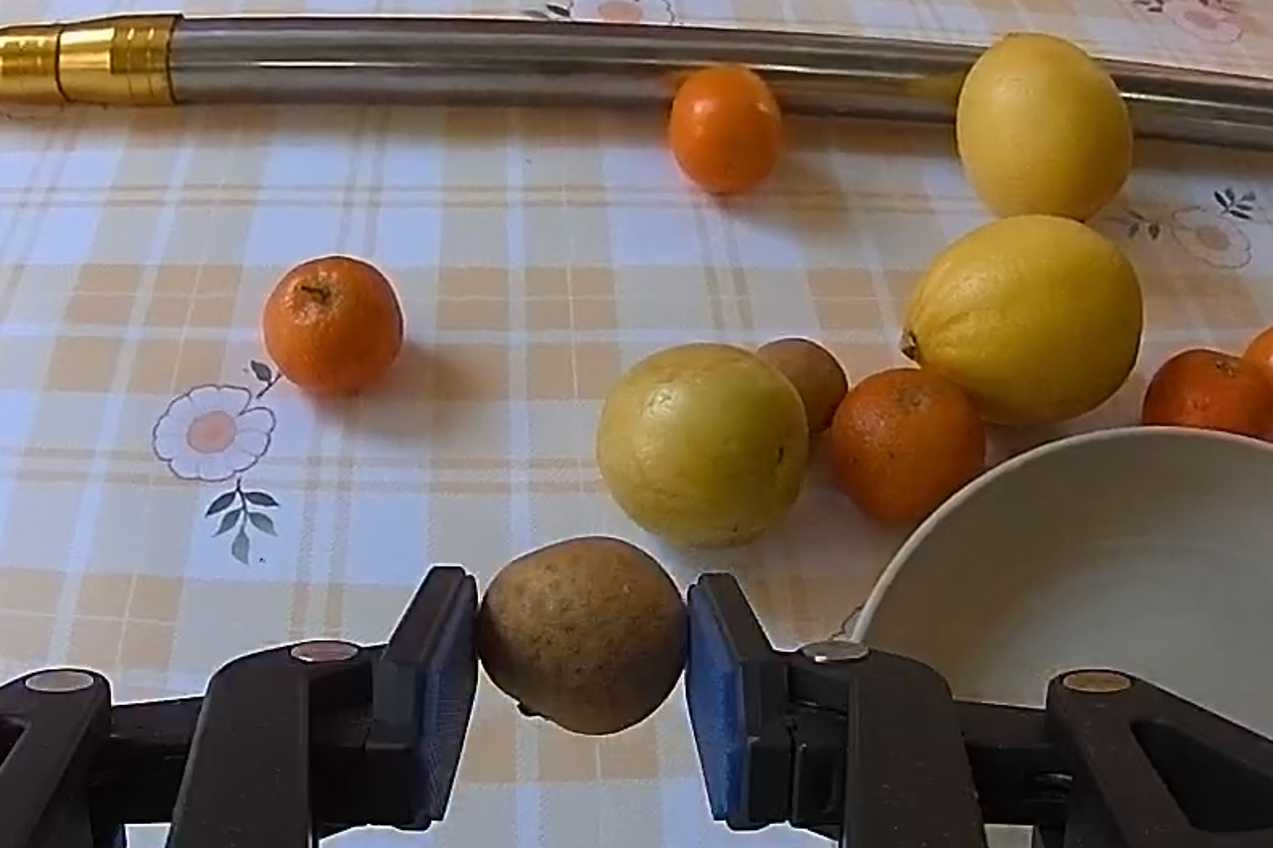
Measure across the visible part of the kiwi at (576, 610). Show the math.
Actual size ~ 2.4 cm
Edge pixels: (554, 544), (617, 733)
Apparent size = sqrt((617 - 554)**2 + (733 - 544)**2) = 199 px
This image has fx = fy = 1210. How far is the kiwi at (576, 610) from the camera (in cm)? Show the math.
Depth = focal length * actual size / apparent size = 1210 * 2.4 / 199 = 14.6 cm
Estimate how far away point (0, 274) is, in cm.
32.9
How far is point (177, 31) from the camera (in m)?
0.372
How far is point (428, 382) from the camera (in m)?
0.311
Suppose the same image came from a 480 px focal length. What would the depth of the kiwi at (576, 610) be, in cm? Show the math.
Depth = focal length * actual size / apparent size = 480 * 2.4 / 199 = 5.8 cm
